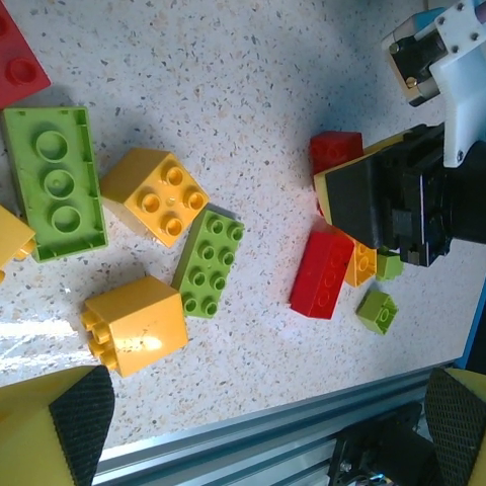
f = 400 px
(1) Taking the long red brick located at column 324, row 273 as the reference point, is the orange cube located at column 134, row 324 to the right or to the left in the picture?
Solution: left
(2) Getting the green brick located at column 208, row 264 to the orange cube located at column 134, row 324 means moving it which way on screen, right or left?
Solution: left
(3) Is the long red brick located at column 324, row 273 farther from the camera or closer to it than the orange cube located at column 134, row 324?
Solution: farther
